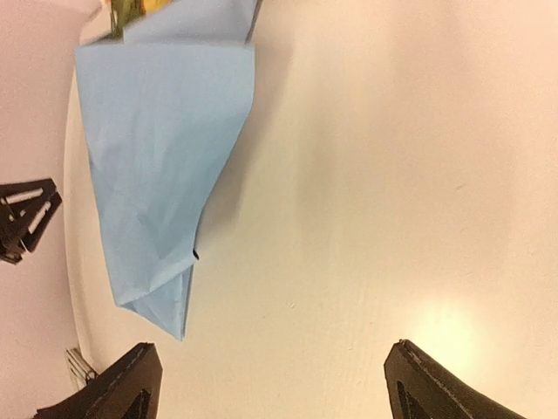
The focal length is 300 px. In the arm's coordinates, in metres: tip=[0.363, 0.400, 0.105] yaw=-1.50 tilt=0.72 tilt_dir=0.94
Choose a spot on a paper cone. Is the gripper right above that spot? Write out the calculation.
Paper cone: pixel (157, 148)
Where the gripper would land: (369, 284)
Offset right in the picture ≈ -0.154 m
Offset up in the picture ≈ 0.098 m
Picture right, in the arm's axes = (cos(yaw), sin(yaw)) = (cos(-1.50), sin(-1.50)) = (0.071, -0.997)
Picture up, in the arm's axes = (-sin(yaw), cos(yaw)) = (0.997, 0.071)
Move = offset right × picture right + offset up × picture up = -0.154 × (0.071, -0.997) + 0.098 × (0.997, 0.071) = (0.087, 0.160) m
New position = tip + move = (0.363, 0.400) + (0.087, 0.160) = (0.450, 0.560) m
Length of the move = √(0.087² + 0.160²) = 0.182 m
Lined up (within 0.02 m)? 0.182 ≥ 0.02, so no
